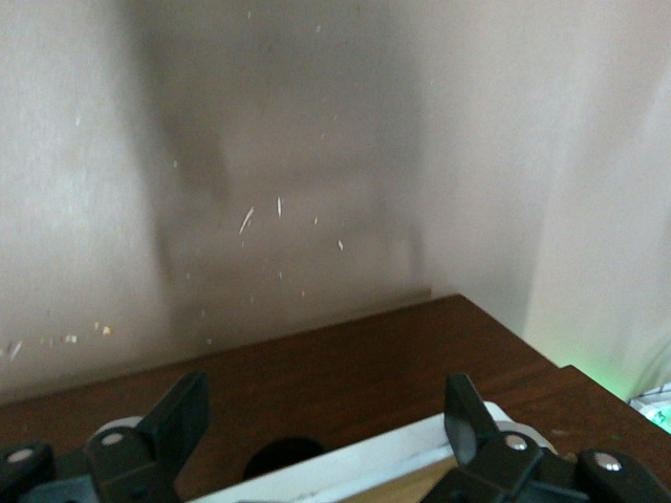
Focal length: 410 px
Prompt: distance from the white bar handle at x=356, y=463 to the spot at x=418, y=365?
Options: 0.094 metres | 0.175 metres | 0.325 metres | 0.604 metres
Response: 0.094 metres

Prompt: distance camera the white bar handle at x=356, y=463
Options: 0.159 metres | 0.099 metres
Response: 0.159 metres

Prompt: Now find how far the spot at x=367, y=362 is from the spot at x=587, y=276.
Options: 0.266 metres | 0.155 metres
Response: 0.266 metres

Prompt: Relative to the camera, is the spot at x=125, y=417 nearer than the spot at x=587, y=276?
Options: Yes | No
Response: Yes

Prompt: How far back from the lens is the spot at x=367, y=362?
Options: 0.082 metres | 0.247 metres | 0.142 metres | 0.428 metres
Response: 0.247 metres

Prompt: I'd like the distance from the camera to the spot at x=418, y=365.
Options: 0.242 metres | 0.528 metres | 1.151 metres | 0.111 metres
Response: 0.242 metres

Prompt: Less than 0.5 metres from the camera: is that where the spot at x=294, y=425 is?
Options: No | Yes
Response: Yes

